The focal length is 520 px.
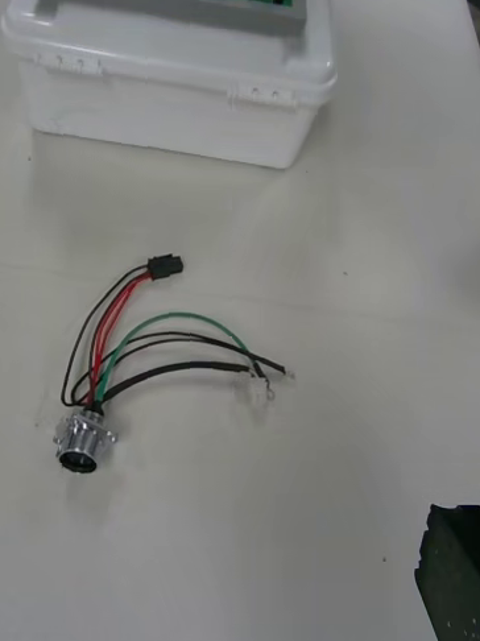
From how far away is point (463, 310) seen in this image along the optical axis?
17.39 inches

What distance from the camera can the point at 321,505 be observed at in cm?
34.9

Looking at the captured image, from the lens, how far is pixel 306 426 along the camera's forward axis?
1.214 feet

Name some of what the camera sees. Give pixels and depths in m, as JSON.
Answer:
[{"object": "harness", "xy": [87, 442], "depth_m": 0.310}]

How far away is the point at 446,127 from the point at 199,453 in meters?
0.430

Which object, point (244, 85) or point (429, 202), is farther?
point (429, 202)

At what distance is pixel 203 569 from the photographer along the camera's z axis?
0.319 meters

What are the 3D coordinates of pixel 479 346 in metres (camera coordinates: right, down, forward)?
(0.192, 0.020, 0.429)

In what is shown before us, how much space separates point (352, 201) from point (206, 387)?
0.739 ft

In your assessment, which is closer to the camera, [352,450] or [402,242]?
[352,450]

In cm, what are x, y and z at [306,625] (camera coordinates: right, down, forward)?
(3.9, 18.1, 31.7)

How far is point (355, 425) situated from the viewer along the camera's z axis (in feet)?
1.240

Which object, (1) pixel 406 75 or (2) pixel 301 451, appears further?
(1) pixel 406 75

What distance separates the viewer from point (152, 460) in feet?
1.115

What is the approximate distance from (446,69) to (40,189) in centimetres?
48.2

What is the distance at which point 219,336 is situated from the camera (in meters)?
0.385

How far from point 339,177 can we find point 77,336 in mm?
280

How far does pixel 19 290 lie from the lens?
0.371 metres
